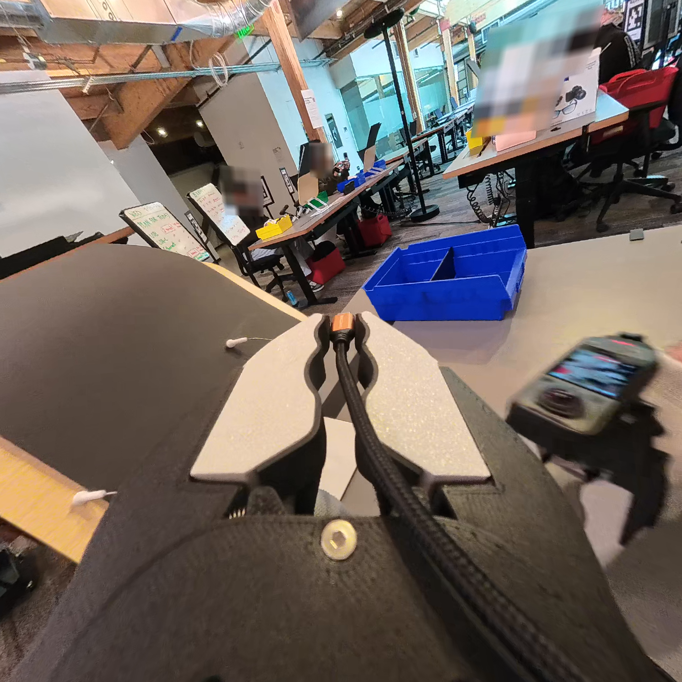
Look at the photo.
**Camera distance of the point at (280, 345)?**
about 4.1 inches

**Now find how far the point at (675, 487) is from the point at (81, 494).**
about 18.1 inches

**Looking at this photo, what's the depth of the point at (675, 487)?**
about 8.4 inches

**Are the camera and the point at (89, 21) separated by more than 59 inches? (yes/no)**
yes

